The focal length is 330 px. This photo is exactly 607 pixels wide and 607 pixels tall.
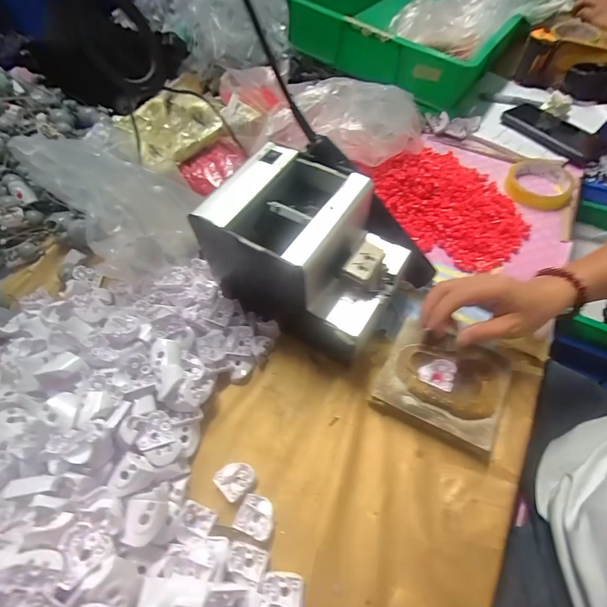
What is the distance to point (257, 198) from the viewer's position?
0.314 m

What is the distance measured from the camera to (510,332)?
11.71 inches

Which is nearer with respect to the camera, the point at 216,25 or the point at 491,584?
the point at 491,584

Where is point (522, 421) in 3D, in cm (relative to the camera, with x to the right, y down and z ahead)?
(22.5, 12.2, 32.6)

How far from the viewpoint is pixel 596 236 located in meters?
0.888

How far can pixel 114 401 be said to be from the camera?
295mm

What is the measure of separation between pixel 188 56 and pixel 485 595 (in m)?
1.133

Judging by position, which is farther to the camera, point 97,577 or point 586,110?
point 586,110

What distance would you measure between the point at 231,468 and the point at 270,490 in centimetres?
4.2

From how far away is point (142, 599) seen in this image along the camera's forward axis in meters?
0.227

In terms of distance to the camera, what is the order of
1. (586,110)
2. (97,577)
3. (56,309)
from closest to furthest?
1. (97,577)
2. (56,309)
3. (586,110)

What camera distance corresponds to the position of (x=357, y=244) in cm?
34.7

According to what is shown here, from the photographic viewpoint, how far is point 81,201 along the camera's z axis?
1.295 ft

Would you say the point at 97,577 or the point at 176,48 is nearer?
the point at 97,577

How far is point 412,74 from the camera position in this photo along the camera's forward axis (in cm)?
61.9

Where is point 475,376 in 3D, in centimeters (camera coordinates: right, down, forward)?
(17.7, 7.7, 33.0)

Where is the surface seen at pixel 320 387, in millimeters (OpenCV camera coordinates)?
(19, 94, 355)

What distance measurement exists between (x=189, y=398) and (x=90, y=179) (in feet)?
0.916

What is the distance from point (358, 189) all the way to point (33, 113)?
67.3 cm

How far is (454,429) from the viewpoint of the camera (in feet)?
0.988

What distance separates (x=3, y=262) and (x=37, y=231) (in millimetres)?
66

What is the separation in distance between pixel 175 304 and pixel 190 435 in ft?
0.487

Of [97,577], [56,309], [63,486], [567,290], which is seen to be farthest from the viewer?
[56,309]
